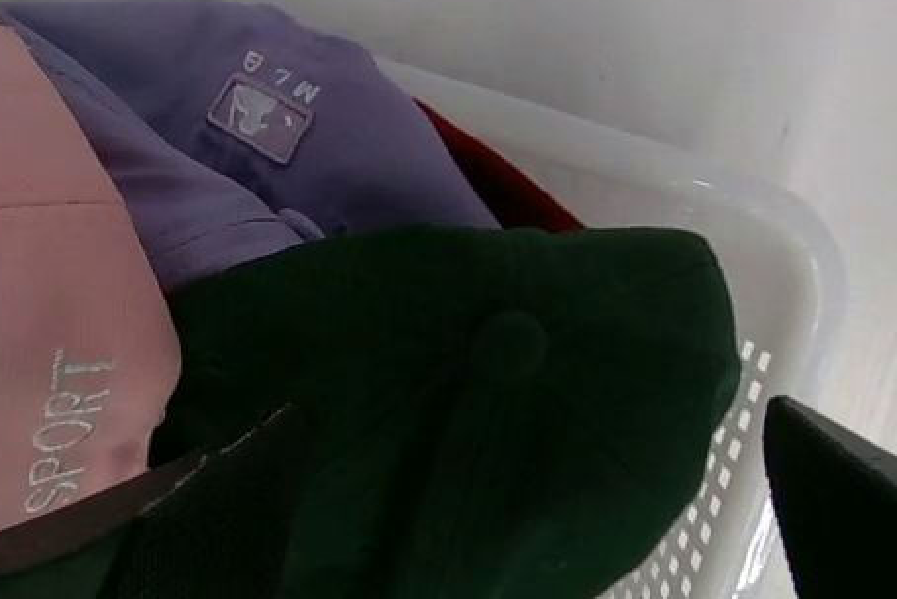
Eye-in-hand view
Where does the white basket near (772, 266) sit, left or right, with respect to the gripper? Right!
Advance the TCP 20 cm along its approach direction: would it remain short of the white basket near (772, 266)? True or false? False.
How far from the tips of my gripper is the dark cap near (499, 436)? 20 mm, roughly.
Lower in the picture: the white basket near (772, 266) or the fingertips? In the picture, the fingertips appear lower than the white basket near (772, 266).
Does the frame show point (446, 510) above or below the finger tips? In the frame, point (446, 510) is below the finger tips.
